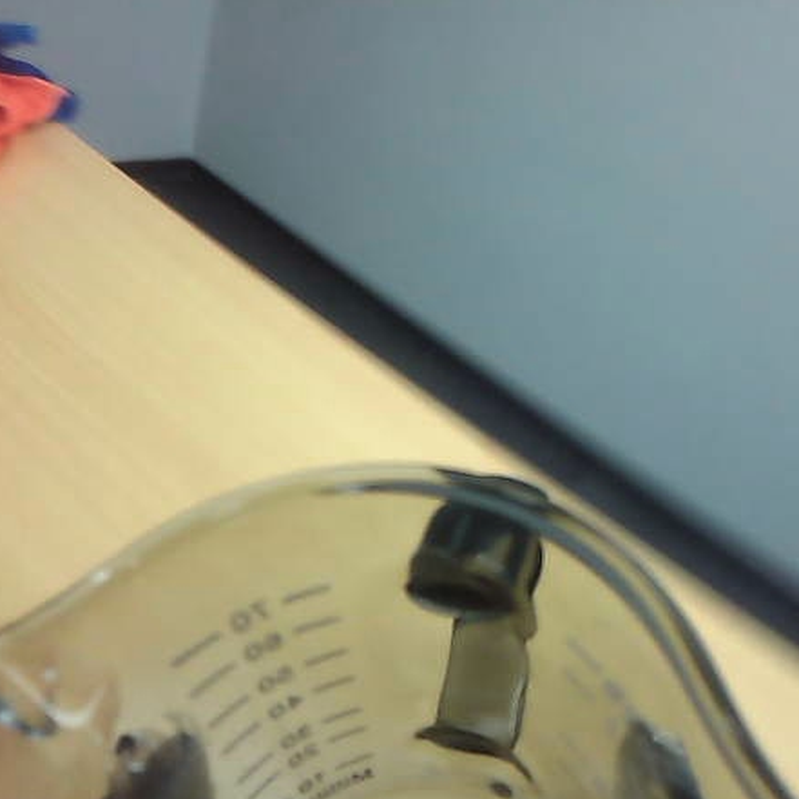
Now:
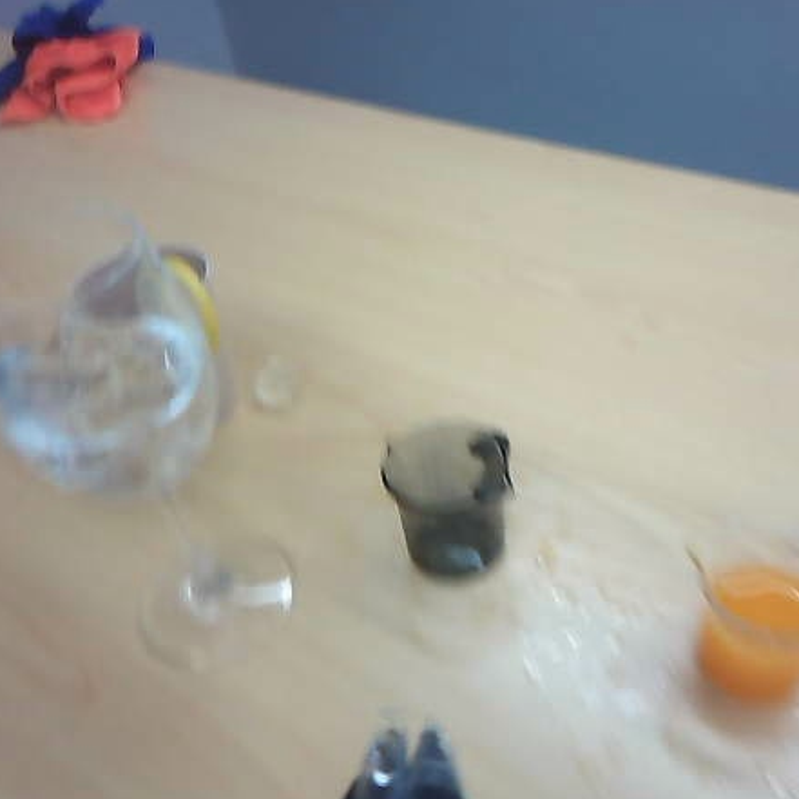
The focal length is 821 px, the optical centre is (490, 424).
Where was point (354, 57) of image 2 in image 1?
[326, 163]
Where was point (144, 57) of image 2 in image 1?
[57, 118]
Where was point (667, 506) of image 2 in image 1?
out of view
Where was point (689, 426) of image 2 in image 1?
out of view
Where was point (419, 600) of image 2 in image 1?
out of view
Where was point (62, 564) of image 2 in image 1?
out of view
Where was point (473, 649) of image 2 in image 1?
out of view
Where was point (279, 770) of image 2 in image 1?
out of view
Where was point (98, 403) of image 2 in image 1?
out of view
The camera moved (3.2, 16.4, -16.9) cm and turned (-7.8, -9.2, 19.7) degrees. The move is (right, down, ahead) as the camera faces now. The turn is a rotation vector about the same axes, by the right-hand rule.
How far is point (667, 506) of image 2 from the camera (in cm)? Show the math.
In image 1: out of view, so can't triangulate
Depth ≈ 43.6 cm
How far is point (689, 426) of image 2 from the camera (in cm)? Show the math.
In image 1: out of view, so can't triangulate
Depth ≈ 47.8 cm
